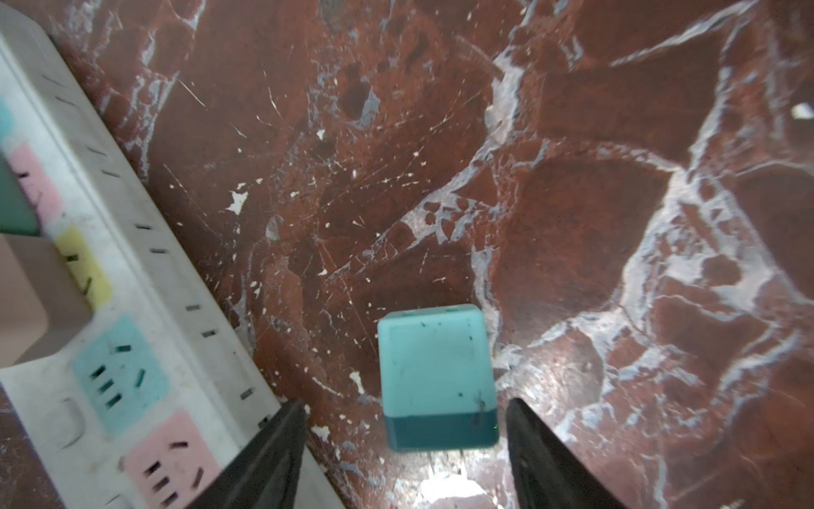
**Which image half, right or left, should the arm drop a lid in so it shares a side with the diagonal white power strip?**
left

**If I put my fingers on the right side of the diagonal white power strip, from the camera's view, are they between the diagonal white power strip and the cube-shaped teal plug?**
yes

